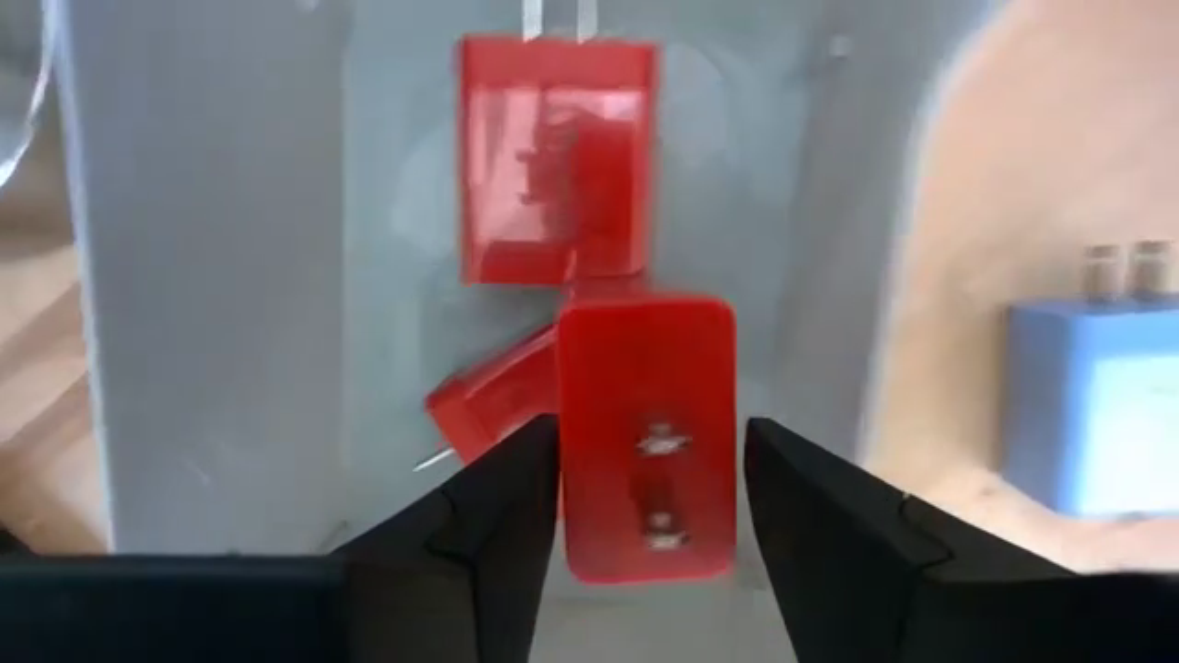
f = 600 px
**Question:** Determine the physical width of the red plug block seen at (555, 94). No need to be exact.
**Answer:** Maybe 4 cm.

